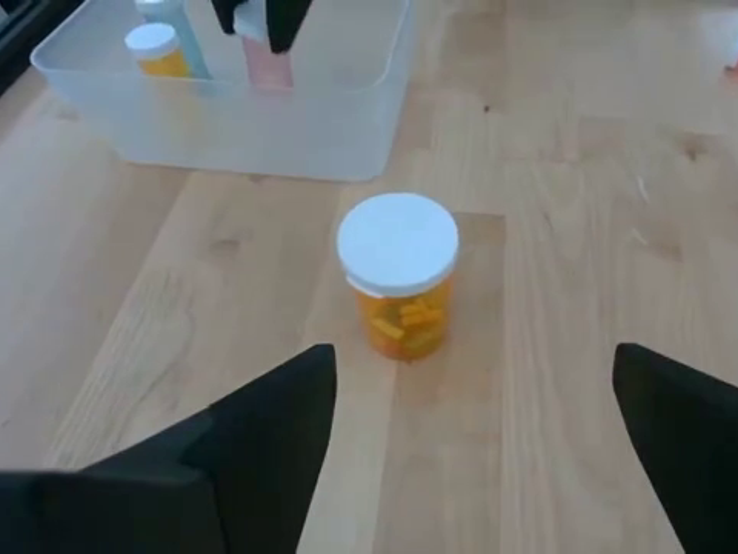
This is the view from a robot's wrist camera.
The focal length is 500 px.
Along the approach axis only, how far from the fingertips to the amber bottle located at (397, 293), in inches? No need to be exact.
3
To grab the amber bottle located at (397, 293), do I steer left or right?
left
